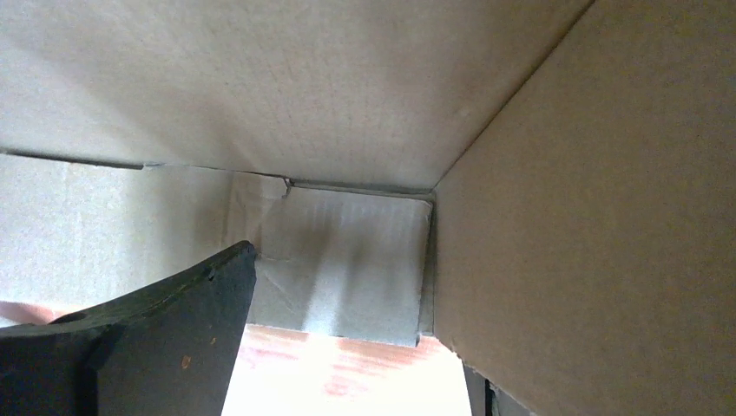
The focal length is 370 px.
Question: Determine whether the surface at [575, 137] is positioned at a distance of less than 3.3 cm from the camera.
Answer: No.

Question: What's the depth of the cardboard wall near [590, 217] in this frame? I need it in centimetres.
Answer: 6 cm.

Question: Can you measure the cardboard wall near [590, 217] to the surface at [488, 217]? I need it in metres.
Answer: 0.04 m.

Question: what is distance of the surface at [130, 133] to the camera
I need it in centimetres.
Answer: 12 cm.

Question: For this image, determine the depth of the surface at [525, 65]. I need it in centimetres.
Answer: 7 cm.

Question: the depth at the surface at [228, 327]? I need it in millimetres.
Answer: 121 mm.

